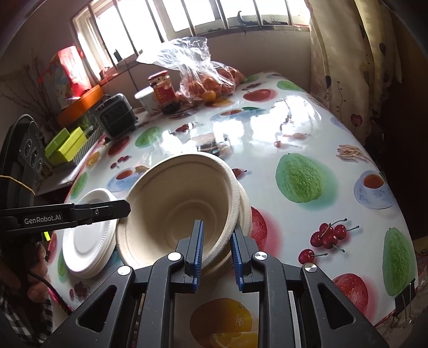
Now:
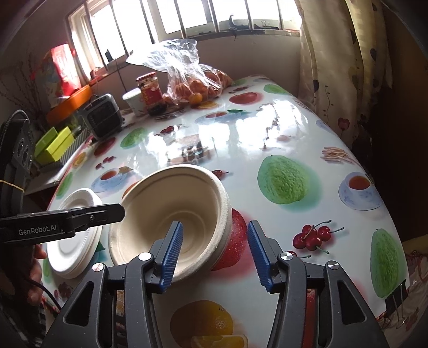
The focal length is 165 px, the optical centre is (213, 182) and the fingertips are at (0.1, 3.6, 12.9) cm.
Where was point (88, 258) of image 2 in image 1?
[106, 258]
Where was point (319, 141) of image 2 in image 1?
[334, 139]
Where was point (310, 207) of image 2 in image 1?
[327, 205]
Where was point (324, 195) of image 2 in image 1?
[340, 194]
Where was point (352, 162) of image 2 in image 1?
[366, 160]
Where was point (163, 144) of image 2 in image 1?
[178, 143]
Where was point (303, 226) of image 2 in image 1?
[320, 224]
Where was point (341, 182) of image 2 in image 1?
[357, 180]
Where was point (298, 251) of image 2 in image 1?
[315, 249]
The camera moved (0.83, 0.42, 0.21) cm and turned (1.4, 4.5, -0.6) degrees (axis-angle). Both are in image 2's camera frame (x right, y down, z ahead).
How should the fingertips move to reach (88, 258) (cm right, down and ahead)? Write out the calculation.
Same point in image 1: (106, 258)
Lens distortion: too large to triangulate
Estimated depth ≈ 17.1 cm
Right of the camera ≈ -18.3 cm
Down from the camera ≈ 11.3 cm
Offset = (right, down, depth) − fingertips = (-18.3, 11.3, 17.1) − (0.1, 3.6, 12.9) = (-18.4, 7.7, 4.2) cm
Would closing now pinch that exact spot? no
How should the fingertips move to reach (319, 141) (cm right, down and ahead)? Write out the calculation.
Same point in image 1: (334, 139)
Lens distortion: too large to triangulate
Estimated depth ≈ 24.3 cm
Right of the camera ≈ 18.8 cm
Down from the camera ≈ -7.3 cm
Offset = (right, down, depth) − fingertips = (18.8, -7.3, 24.3) − (0.1, 3.6, 12.9) = (18.7, -10.9, 11.4) cm
Would closing now pinch that exact spot? no
